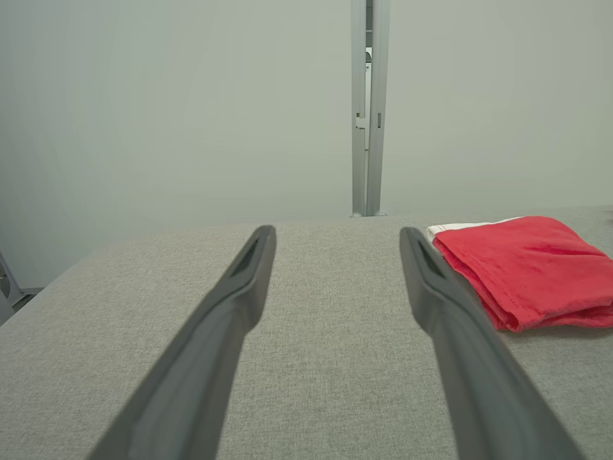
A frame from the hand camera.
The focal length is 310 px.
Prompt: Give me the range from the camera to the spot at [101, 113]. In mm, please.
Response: 732

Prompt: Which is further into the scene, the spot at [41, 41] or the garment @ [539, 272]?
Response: spot at [41, 41]

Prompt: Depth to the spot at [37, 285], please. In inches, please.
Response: 37.4

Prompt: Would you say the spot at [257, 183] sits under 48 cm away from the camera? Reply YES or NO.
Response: NO.

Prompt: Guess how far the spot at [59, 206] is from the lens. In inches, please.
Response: 32.9

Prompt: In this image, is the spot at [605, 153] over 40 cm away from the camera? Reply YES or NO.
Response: YES.

